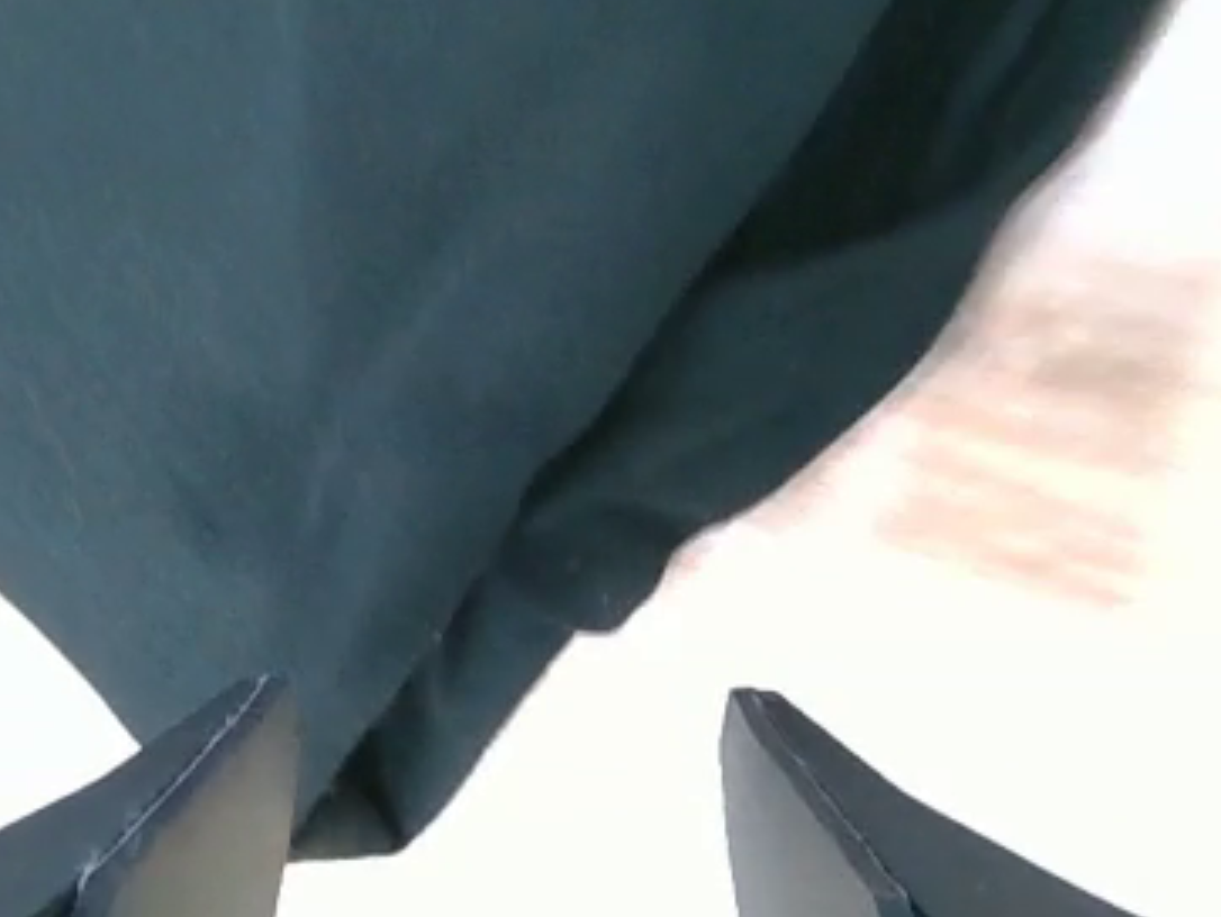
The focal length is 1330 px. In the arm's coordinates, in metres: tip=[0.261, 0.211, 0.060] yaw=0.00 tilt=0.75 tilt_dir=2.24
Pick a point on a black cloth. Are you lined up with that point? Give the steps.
Black cloth: pixel (328, 197)
Spot straight below the gripper: (669, 592)
Error right in the picture ~ -0.034 m
Error up in the picture ~ 0.054 m
Picture right, in the arm's axes = (cos(yaw), sin(yaw)) = (cos(0.00), sin(0.00)) = (1.000, 0.000)
Picture up, in the arm's axes = (-sin(yaw), cos(yaw)) = (0.000, 1.000)
Move = error right * picture right + error up * picture up = -0.034 * (1.000, 0.000) + 0.054 * (0.000, 1.000) = (-0.034, 0.054) m
New position = tip + move = (0.261, 0.211) + (-0.034, 0.054) = (0.227, 0.265) m
Length of the move = sqrt((-0.034)**2 + 0.054**2) = 0.064 m
Lined up (within 0.02 m)? 0.064 >= 0.02, so no
